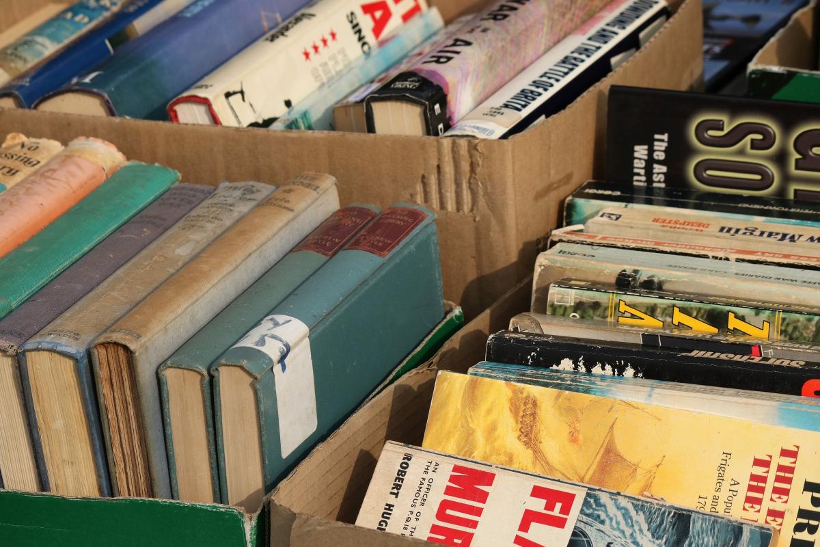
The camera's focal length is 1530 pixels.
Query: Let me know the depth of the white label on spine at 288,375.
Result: Around 92.0 centimeters.
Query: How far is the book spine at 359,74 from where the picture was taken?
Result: That's 127.8 centimeters.
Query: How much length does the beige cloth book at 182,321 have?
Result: Roughly 21.8 centimeters.
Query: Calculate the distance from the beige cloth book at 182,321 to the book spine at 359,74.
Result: About 40.4 centimeters apart.
